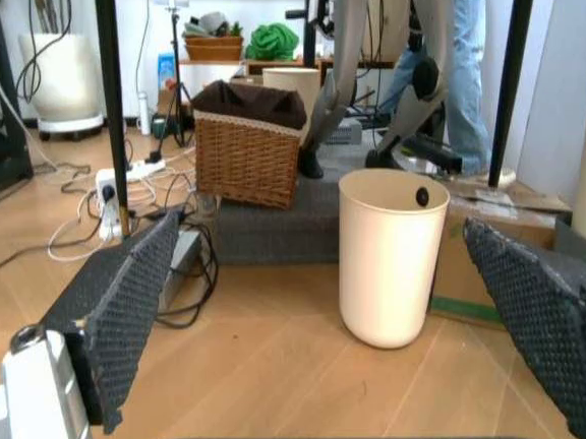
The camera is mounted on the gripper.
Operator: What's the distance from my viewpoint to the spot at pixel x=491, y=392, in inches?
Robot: 25.3 inches
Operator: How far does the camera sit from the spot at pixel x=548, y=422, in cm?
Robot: 59.8 centimeters
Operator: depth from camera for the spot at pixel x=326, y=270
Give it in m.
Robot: 0.972 meters
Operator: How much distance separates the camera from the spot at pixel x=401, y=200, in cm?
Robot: 79.4 centimeters
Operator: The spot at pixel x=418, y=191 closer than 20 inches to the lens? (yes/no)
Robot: no
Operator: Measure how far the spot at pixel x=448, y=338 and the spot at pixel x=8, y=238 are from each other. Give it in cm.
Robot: 137.9 centimeters
